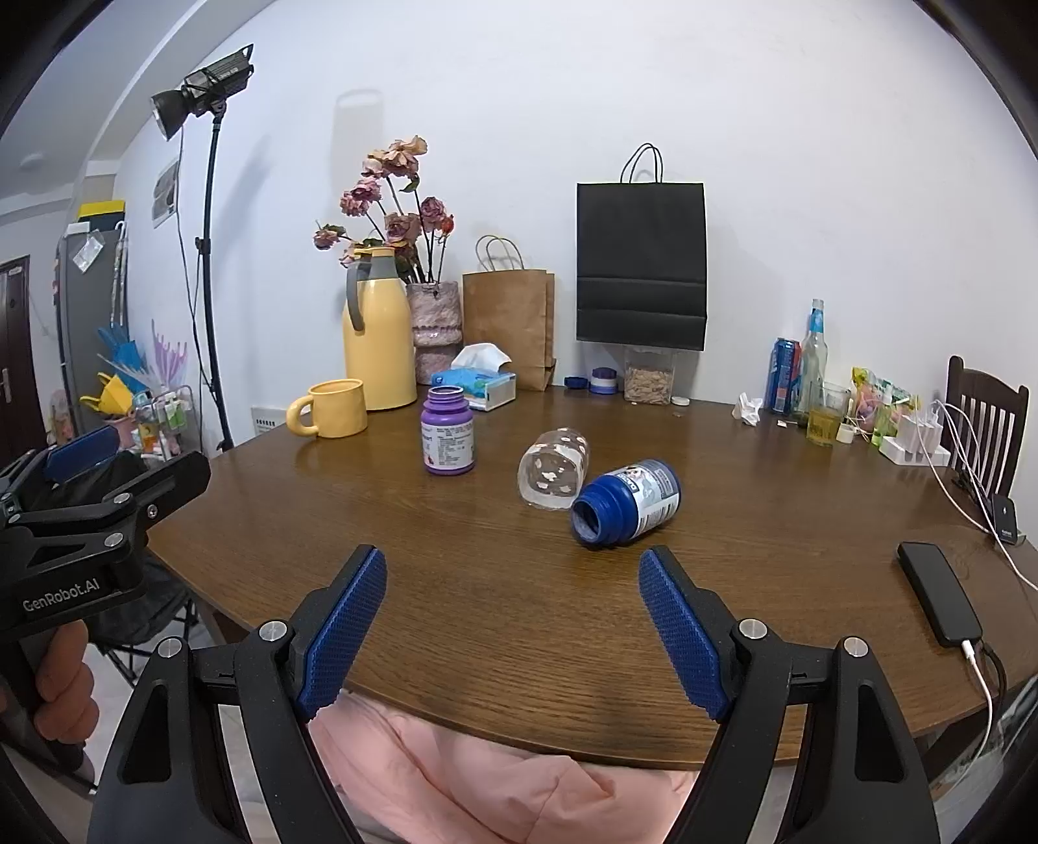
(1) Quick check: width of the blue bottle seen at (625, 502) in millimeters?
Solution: roughly 60 mm
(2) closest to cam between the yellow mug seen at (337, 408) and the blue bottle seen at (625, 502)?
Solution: The nearer one is the blue bottle.
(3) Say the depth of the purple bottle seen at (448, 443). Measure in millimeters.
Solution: The depth is 457 mm.
